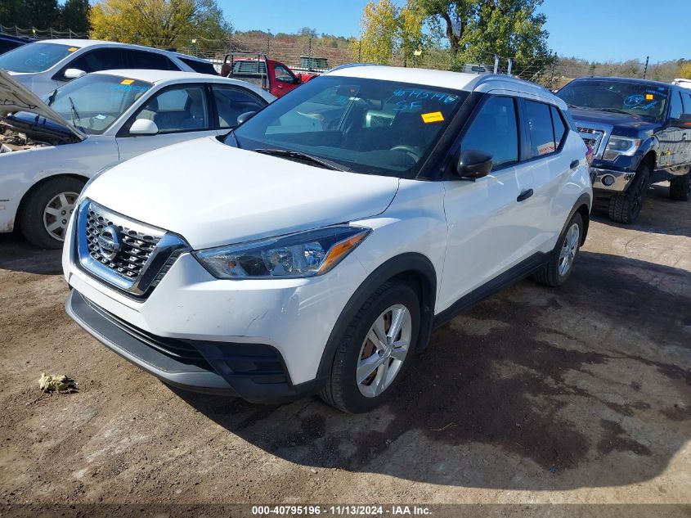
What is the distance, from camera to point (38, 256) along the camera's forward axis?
5059mm

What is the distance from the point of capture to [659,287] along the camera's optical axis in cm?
579

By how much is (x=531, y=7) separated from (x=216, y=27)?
821 inches

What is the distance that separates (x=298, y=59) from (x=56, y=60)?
1119 inches

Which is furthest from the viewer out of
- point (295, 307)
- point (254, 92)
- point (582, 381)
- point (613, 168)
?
point (613, 168)

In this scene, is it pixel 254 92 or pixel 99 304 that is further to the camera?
pixel 254 92

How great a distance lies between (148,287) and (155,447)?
0.86 metres

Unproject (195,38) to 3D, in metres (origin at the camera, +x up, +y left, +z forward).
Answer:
(14.43, 9.84, 36.34)

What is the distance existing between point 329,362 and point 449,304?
46.5 inches

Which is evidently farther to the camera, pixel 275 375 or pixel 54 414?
pixel 54 414

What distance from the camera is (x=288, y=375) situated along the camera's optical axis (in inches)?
98.7

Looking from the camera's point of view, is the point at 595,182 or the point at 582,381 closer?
the point at 582,381

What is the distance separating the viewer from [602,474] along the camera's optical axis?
2861mm

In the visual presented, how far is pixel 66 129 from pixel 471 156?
152 inches

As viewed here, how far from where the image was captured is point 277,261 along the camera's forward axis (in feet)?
8.14

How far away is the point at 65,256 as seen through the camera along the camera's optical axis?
3049 mm

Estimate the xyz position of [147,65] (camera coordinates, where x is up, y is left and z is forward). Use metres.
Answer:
(3.39, 3.46, 9.73)

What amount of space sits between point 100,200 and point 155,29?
121ft

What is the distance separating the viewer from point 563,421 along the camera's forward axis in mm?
3283

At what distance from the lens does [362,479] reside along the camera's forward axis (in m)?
2.68

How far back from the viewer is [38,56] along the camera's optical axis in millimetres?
8938

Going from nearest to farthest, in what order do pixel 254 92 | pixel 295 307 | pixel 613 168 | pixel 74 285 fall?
pixel 295 307, pixel 74 285, pixel 254 92, pixel 613 168

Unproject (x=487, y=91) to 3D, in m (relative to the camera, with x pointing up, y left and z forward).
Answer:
(1.12, -0.95, 3.72)
